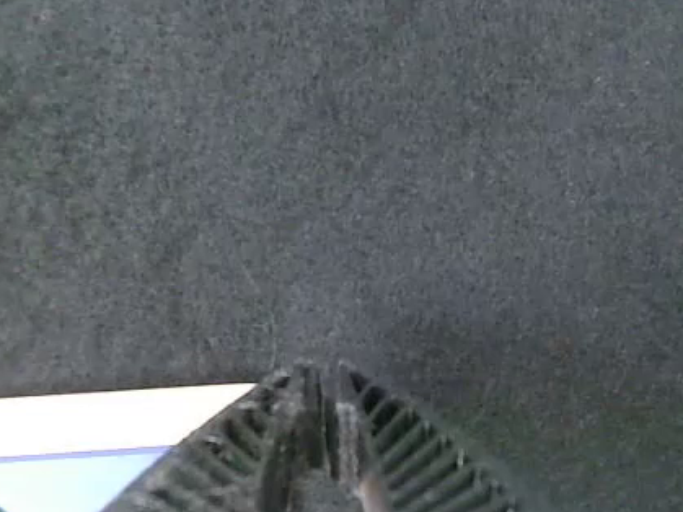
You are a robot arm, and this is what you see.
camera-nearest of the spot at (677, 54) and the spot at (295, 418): The spot at (295, 418)
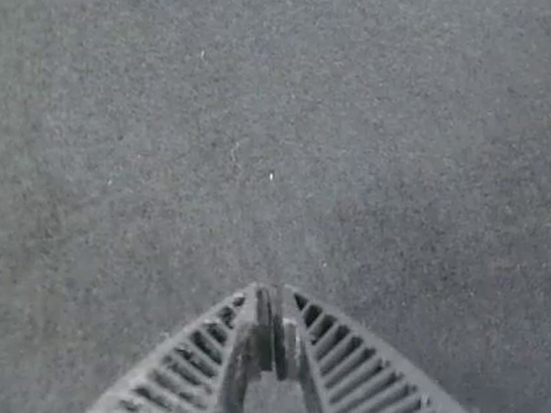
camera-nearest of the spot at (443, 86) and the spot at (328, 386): The spot at (328, 386)
